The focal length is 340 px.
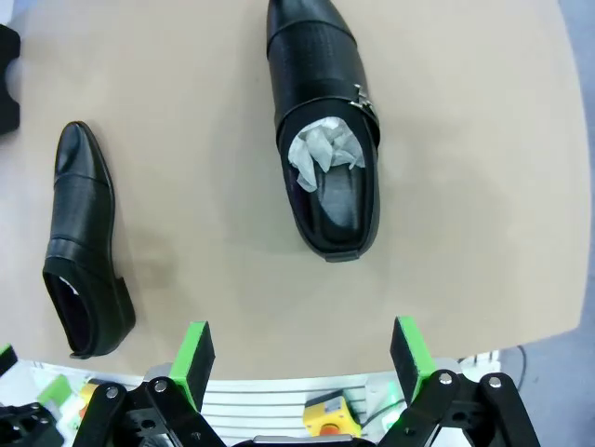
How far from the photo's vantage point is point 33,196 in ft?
1.25

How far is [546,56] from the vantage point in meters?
0.27

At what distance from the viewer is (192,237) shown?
1.187 feet

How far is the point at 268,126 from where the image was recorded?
329mm

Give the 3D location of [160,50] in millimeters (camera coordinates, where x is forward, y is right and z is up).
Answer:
(323, -154, 202)

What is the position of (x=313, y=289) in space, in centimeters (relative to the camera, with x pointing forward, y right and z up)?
(35.8, 1.8, -6.3)

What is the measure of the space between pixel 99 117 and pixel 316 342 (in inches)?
14.68

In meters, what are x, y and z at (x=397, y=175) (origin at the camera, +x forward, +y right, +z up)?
(0.324, 0.100, 0.054)

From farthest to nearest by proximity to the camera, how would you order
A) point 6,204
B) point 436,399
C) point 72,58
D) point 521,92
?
point 6,204, point 72,58, point 521,92, point 436,399

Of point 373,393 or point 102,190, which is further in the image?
point 373,393

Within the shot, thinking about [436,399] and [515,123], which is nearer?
[436,399]

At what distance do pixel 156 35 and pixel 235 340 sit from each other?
1.209 ft

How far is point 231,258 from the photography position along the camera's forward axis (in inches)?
14.22

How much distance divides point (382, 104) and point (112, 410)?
323 millimetres

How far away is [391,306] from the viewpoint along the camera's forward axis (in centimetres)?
35.2

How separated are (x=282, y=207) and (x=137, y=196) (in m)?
0.17

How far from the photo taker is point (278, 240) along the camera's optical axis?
0.35 m

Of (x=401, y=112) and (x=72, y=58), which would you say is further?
(x=72, y=58)

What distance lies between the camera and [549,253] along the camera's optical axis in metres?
0.32

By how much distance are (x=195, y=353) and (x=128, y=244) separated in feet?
1.02

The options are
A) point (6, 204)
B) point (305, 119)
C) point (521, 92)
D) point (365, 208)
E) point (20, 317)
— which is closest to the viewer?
point (305, 119)

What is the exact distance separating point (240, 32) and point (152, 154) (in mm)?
164

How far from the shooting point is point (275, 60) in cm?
27.0
